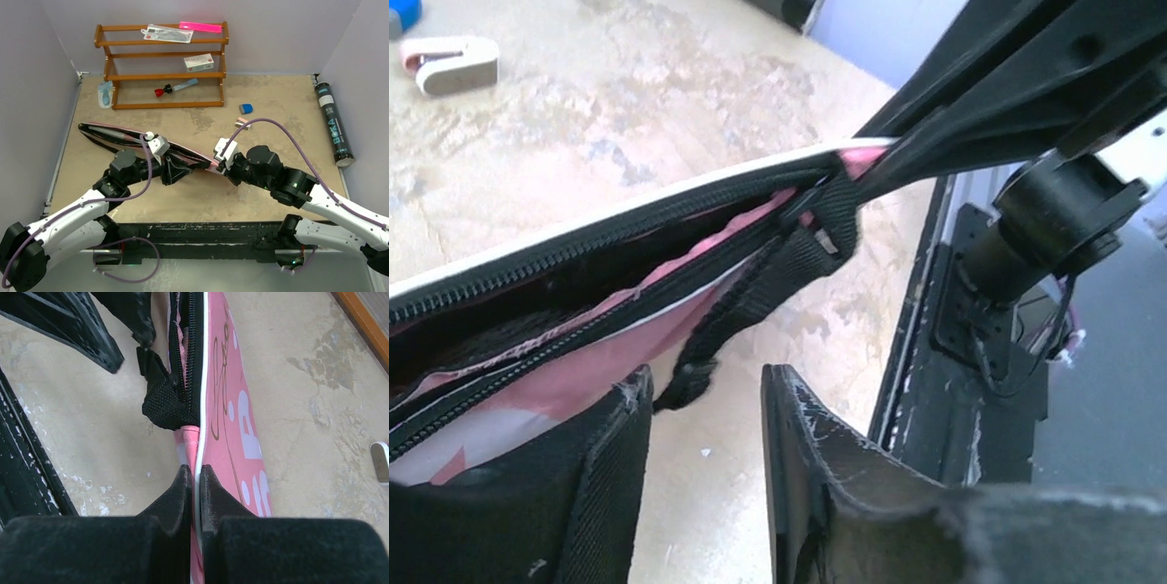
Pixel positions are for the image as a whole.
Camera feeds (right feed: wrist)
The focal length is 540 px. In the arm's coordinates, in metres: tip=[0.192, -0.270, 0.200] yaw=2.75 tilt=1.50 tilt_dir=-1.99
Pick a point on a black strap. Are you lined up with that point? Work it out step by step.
Black strap: at (747, 294)
Spot straight below the gripper: (626, 539)
Gap right in the picture ≈ 0.003 m
Gap up in the picture ≈ 0.019 m
Picture right, in the arm's axes = (cos(yaw), sin(yaw)) = (cos(2.75), sin(2.75)) = (-0.924, 0.382)
Picture up, in the arm's axes = (-sin(yaw), cos(yaw)) = (-0.382, -0.924)
Move = gap right × picture right + gap up × picture up = 0.003 × (-0.924, 0.382) + 0.019 × (-0.382, -0.924) = (-0.010, -0.016) m
Target = tip + move = (0.192, -0.270) + (-0.010, -0.016) = (0.182, -0.286) m
Distance to move = √((-0.010)² + (-0.016)²) = 0.019 m
Lined up (within 0.02 m)? 0.019 < 0.02, so yes
